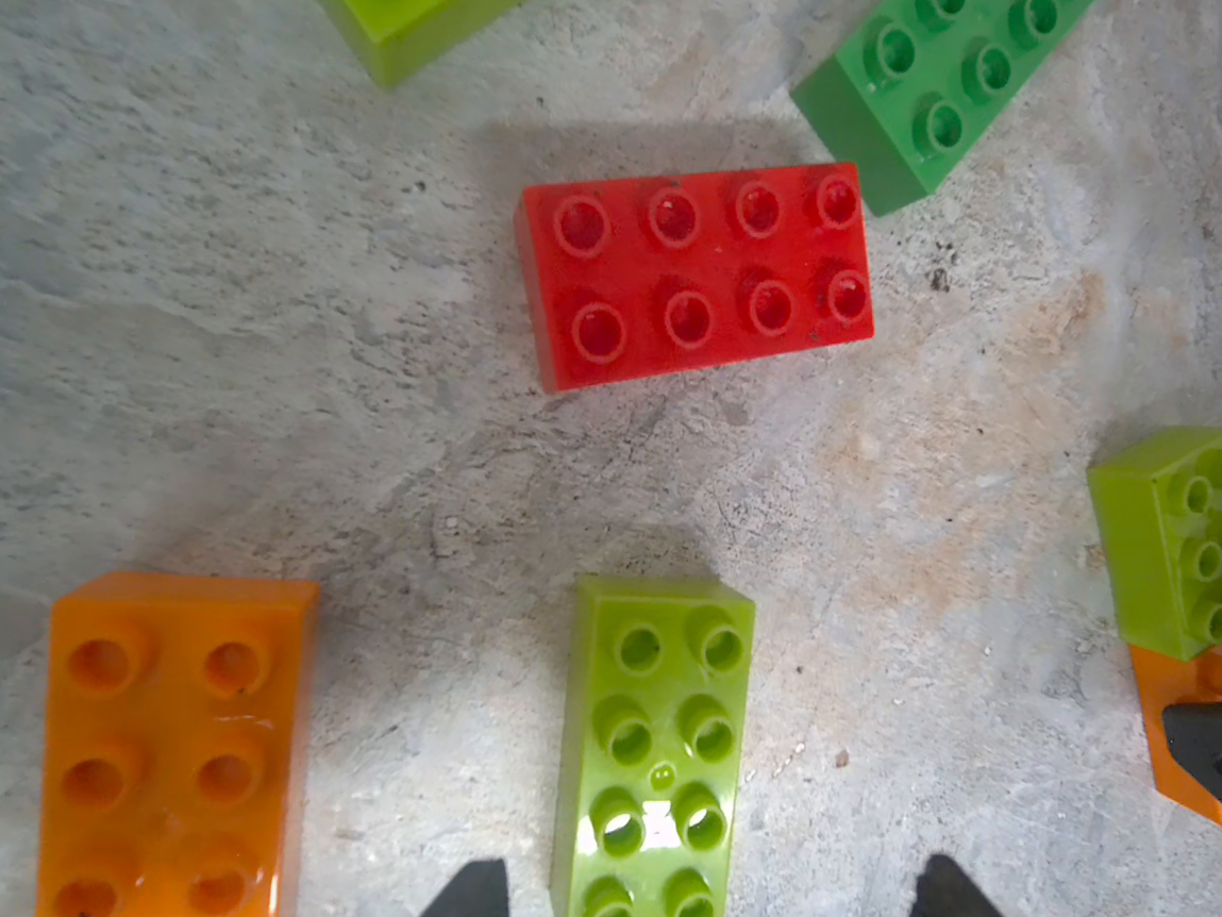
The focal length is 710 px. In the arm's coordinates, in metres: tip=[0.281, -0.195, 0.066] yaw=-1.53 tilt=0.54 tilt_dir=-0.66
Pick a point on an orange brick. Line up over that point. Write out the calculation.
Orange brick: at (182, 661)
Going straight down, the gripper lands at: (644, 769)
Offset right in the picture ~ -0.067 m
Offset up in the picture ~ 0.025 m
Picture right, in the arm's axes = (cos(yaw), sin(yaw)) = (cos(-1.53), sin(-1.53)) = (0.041, -0.999)
Picture up, in the arm's axes = (-sin(yaw), cos(yaw)) = (0.999, 0.041)
Move = offset right * picture right + offset up * picture up = -0.067 * (0.041, -0.999) + 0.025 * (0.999, 0.041) = (0.022, 0.068) m
Goal = tip + move = (0.281, -0.195) + (0.022, 0.068) = (0.303, -0.127) m
Distance to move = sqrt(0.022**2 + 0.068**2) = 0.071 m
Lined up to begin with (within 0.02 m)? 0.071 >= 0.02, so no
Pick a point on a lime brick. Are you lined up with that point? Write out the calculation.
Lime brick: at (665, 638)
Going straight down, the gripper lands at: (644, 769)
Offset right in the picture ~ 0.004 m
Offset up in the picture ~ 0.022 m
Picture right, in the arm's axes = (cos(yaw), sin(yaw)) = (cos(-1.53), sin(-1.53)) = (0.041, -0.999)
Picture up, in the arm's axes = (-sin(yaw), cos(yaw)) = (0.999, 0.041)
Move = offset right * picture right + offset up * picture up = 0.004 * (0.041, -0.999) + 0.022 * (0.999, 0.041) = (0.022, -0.003) m
Goal = tip + move = (0.281, -0.195) + (0.022, -0.003) = (0.303, -0.198) m
Distance to move = sqrt(0.022**2 + (-0.003)**2) = 0.022 m
Lined up (within 0.02 m)? 0.022 >= 0.02, so no
